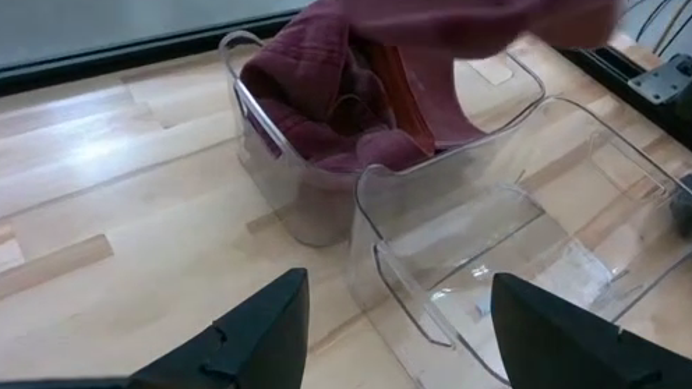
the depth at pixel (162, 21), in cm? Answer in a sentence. Relative to the camera, pixel (162, 21) sits at a depth of 213.9 cm.
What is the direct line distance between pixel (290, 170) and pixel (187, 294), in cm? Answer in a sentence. The actual distance between pixel (290, 170) and pixel (187, 294) is close to 12.0 cm.
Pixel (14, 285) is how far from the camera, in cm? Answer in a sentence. The camera sees pixel (14, 285) at a depth of 32.1 cm.
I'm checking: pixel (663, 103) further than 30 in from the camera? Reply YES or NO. NO
